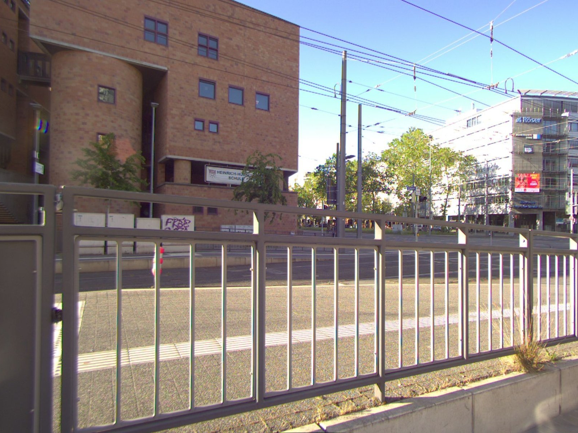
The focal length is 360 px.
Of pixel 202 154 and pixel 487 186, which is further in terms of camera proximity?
pixel 487 186

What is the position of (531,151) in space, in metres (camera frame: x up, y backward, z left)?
(11.80, -63.92, -45.46)

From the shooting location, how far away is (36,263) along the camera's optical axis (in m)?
9.42

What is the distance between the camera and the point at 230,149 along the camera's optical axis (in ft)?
103

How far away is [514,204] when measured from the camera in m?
62.8

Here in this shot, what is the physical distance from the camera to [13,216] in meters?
29.9

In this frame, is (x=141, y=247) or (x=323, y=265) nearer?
(x=323, y=265)

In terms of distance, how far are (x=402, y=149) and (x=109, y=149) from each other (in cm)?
5668

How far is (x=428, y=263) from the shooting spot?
38.3ft

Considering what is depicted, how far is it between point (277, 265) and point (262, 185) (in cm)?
1464

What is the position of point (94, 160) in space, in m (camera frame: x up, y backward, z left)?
(3.08, -21.19, 11.13)

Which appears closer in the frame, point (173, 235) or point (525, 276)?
point (525, 276)

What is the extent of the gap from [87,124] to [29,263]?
1973 cm

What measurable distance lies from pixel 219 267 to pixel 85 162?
14.6 meters

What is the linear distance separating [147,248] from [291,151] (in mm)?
22974

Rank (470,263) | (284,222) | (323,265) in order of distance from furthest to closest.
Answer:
(284,222), (470,263), (323,265)

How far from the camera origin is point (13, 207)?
2961 cm

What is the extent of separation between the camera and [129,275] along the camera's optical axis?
9078mm

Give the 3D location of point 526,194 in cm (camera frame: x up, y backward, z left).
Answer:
(399, -6367, -4436)

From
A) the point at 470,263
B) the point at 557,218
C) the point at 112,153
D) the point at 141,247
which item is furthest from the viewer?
the point at 557,218

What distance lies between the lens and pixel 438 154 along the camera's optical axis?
62.9 m

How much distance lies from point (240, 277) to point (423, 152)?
63985 millimetres

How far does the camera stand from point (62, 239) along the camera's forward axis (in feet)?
39.3
